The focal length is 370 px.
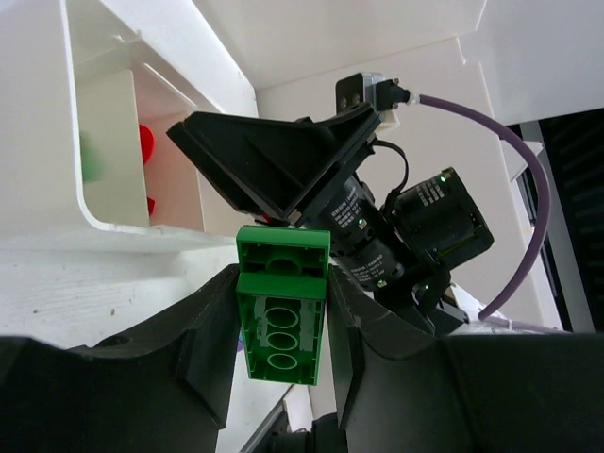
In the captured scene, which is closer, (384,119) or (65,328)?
(65,328)

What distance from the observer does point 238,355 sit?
1.745 ft

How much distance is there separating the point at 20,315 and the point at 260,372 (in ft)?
0.560

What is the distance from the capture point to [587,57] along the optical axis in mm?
1092

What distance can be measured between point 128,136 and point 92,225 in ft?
0.382

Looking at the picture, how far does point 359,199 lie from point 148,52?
187 millimetres

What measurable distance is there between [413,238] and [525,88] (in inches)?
48.39

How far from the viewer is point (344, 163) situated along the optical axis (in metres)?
0.246

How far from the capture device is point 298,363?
0.517 feet

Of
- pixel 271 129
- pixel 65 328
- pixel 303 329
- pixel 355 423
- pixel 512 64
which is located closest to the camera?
pixel 355 423

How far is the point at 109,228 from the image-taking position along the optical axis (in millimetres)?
186

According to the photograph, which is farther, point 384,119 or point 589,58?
point 589,58

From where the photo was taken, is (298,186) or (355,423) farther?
(298,186)

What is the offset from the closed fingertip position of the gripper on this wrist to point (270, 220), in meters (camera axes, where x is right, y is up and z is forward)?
(-0.017, 0.024, 0.106)

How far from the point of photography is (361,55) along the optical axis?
0.888 meters

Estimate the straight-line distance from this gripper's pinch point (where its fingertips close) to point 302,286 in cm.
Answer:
1.9

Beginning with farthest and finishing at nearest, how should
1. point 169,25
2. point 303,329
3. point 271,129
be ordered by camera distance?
point 169,25, point 271,129, point 303,329

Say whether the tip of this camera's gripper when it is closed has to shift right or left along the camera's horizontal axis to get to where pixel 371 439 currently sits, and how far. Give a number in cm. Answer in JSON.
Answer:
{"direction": "right", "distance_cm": 1.9}

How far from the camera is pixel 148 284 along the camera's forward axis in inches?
14.04

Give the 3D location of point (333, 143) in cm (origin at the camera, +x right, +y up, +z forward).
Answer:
(1.9, 5.7, 24.1)

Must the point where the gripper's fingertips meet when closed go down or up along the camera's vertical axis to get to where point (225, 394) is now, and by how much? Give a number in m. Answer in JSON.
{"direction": "down", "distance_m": 0.032}

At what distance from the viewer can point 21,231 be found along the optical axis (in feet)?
0.622

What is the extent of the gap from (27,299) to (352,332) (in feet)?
0.793

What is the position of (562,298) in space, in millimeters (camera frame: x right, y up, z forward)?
(2554, -659, 3601)

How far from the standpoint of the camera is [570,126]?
11.593 ft

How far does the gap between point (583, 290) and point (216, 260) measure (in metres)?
4.224

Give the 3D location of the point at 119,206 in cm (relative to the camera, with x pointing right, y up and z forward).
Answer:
(-13.4, 1.9, 26.6)
